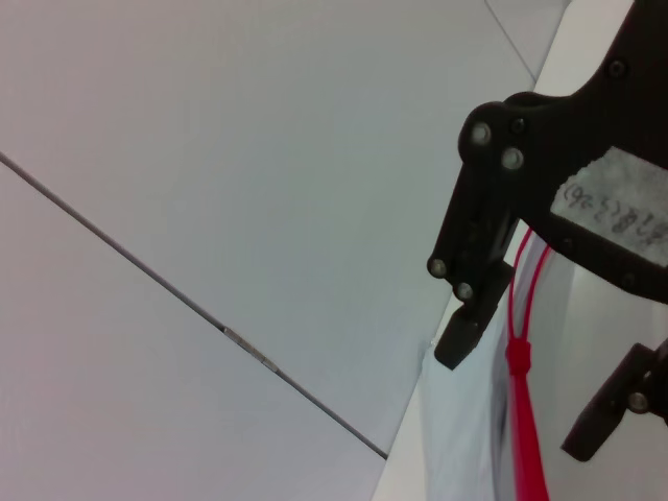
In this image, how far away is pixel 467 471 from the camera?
1.288 feet

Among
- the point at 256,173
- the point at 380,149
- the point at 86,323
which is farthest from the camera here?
the point at 380,149

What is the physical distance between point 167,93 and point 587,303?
0.287 meters

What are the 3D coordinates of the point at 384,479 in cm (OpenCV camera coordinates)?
(3.9, 15.3, 43.2)

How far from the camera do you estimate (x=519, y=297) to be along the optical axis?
45.3 centimetres

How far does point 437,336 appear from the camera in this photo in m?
0.481

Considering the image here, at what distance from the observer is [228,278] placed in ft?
1.202

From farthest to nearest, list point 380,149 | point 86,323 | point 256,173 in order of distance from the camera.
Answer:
1. point 380,149
2. point 256,173
3. point 86,323

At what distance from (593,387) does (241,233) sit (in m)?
0.224

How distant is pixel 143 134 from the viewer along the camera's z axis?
1.107 ft

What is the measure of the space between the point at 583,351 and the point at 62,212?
30.7 centimetres

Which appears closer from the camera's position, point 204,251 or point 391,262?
point 204,251

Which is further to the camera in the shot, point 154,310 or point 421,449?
point 421,449

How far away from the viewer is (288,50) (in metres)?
0.403

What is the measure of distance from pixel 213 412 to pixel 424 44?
316mm

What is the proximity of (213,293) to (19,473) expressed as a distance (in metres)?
0.128

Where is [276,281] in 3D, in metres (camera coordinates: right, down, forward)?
(-0.031, 0.017, 0.388)

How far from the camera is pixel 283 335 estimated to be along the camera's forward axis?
0.390 meters

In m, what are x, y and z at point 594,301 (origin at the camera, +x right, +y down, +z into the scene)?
(0.170, 0.031, 0.409)

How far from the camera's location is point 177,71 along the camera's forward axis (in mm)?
351

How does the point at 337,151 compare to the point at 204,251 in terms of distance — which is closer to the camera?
the point at 204,251

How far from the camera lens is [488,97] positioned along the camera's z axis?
547 millimetres

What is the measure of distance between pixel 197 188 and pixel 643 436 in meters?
0.272
